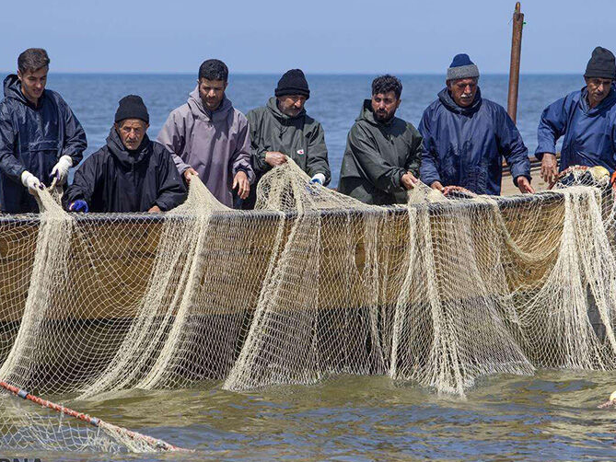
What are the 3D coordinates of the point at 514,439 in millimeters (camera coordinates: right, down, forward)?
(1232, 1246, 13428)

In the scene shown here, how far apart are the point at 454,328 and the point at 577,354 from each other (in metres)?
1.69

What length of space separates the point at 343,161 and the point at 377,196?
0.41 m

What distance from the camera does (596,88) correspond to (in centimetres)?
1635

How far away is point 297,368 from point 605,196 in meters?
2.72

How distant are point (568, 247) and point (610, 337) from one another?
0.75 m

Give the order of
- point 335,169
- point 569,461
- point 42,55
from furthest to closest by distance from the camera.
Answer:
1. point 335,169
2. point 42,55
3. point 569,461

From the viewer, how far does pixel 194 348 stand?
15.0 metres

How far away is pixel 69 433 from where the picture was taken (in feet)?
44.4

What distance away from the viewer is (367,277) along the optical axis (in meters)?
15.5

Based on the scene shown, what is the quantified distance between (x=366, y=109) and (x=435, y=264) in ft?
6.04

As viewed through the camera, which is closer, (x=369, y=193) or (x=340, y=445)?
(x=340, y=445)

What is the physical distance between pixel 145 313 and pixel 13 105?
1.88 meters

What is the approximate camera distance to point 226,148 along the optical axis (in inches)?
644

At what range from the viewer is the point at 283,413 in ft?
47.3

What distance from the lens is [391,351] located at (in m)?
15.9

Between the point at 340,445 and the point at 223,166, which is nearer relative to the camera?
the point at 340,445

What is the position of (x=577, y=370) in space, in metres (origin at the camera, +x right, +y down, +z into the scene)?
(1.96, 1.02, 16.36)

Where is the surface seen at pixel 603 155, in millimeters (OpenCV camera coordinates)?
(2200, -559, 16736)

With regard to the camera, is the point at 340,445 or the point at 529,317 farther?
the point at 529,317

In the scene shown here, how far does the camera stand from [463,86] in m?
16.7

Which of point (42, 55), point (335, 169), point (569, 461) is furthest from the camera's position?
point (335, 169)

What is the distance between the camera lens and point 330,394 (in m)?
15.3
